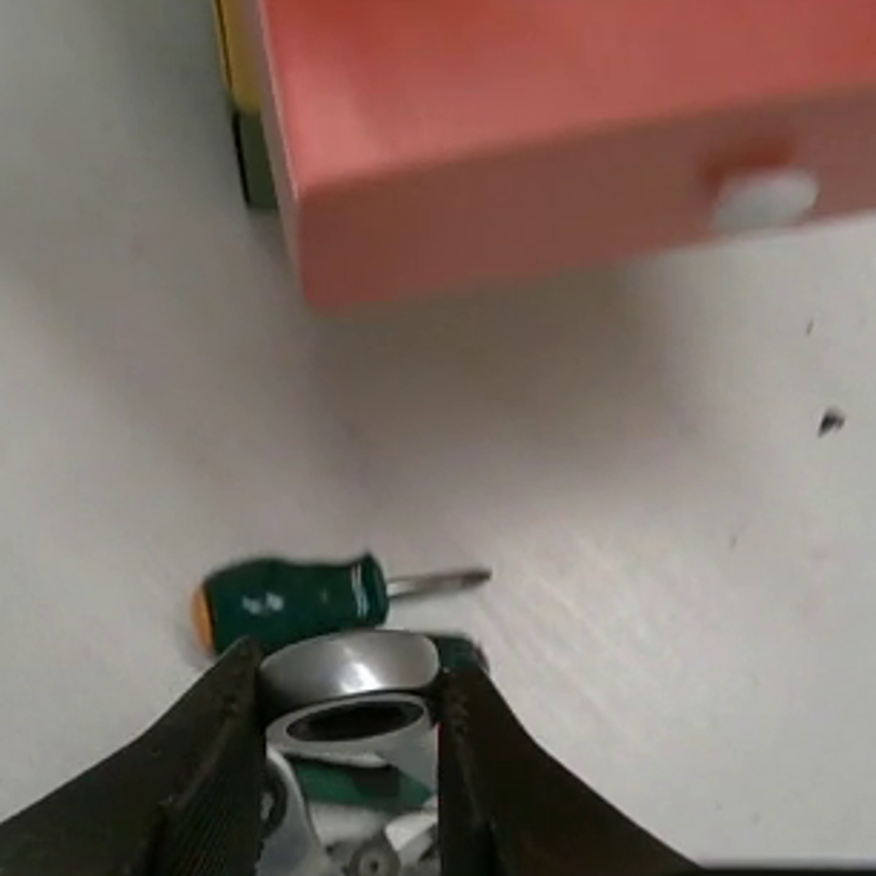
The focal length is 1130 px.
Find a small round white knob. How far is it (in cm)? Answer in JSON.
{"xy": [777, 198], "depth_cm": 22.7}
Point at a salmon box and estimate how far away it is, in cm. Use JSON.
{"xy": [522, 58], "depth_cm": 25.6}
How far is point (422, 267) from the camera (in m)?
0.233
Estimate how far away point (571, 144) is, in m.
0.193
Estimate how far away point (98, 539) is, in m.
0.379
